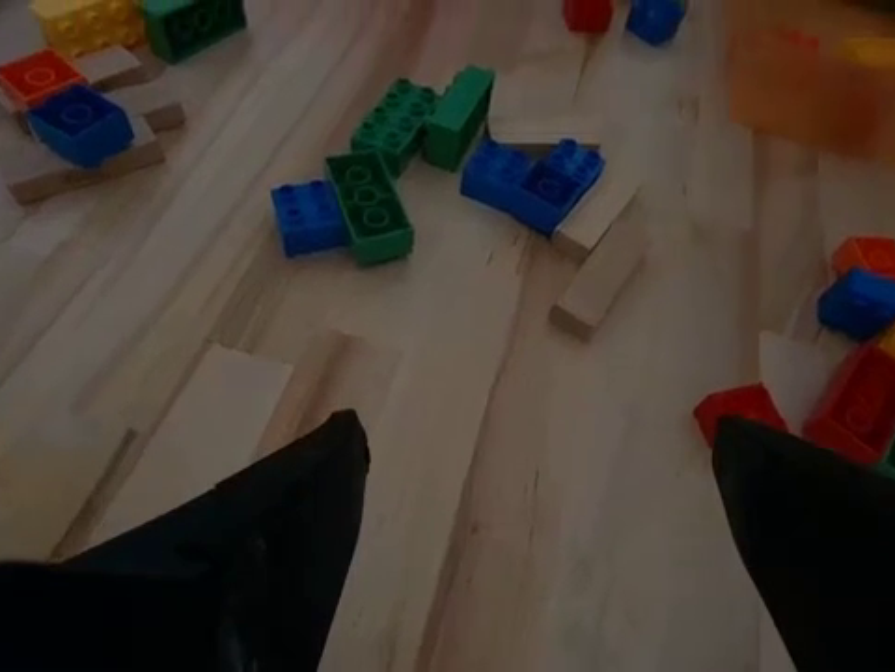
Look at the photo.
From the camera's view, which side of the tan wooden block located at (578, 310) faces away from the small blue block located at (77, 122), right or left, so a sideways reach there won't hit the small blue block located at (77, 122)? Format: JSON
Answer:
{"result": "right"}
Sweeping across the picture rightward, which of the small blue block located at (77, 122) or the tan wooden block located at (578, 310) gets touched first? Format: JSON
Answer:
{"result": "the small blue block"}
